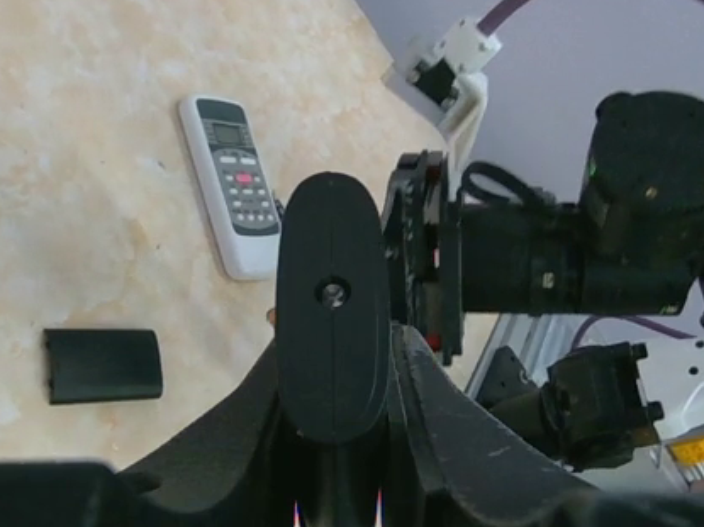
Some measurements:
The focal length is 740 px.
Range to the surface at (575, 39), in millimeters? Format: JSON Answer: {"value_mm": 746}
Give me the direct distance from the surface at (145, 209) to the surface at (698, 393). (in millimeters) Format: JSON Answer: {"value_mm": 401}
What's the camera depth reading for the surface at (630, 271), in millimeters? Format: JSON Answer: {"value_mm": 326}
How far is the surface at (145, 209) from me, looking through this camera, in millimeters? Format: JSON Answer: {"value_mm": 455}
Tell me if the surface at (226, 366) is beyond 300 mm from the camera. Format: JSON Answer: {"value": true}
Range to the surface at (536, 432), in millimeters? Format: JSON Answer: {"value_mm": 589}
quick q: the surface at (111, 387) under 870 mm from the cam? Format: JSON Answer: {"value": true}
How far off is the surface at (698, 393) from whoever took this picture, in millimeters? Format: JSON Answer: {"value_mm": 521}
